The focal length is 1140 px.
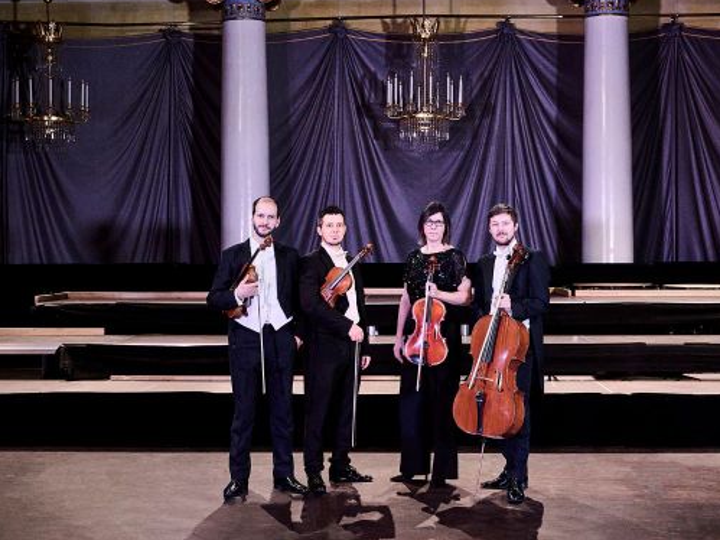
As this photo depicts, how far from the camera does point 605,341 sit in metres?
7.61

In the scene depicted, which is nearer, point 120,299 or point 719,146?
point 120,299

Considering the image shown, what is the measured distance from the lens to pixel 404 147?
11943 mm

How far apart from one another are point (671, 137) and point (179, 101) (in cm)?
513

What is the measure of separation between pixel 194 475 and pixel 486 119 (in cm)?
692

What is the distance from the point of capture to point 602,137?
10.8m

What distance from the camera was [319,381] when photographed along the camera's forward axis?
5.35 m

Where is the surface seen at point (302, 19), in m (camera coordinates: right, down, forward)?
(-0.58, -2.53, 11.50)

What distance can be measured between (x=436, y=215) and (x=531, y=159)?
266 inches

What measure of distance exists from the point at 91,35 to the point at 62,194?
1.73 m

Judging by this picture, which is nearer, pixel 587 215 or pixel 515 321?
pixel 515 321

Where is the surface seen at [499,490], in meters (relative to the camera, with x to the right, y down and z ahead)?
(0.67, 1.05, 5.43)

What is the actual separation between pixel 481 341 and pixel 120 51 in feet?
27.1

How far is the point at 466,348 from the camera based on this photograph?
7.47m

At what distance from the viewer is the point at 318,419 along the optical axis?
17.6 feet

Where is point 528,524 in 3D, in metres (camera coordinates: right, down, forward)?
(0.70, 1.06, 4.72)

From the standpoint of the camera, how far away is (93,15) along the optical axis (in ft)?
40.5

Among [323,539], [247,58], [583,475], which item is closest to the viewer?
[323,539]

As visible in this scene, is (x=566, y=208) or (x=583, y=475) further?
(x=566, y=208)

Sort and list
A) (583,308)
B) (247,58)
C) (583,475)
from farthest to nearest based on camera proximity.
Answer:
(247,58) → (583,308) → (583,475)

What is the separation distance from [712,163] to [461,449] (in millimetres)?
6478

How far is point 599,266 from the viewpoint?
34.3ft

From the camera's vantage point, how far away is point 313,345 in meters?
5.35
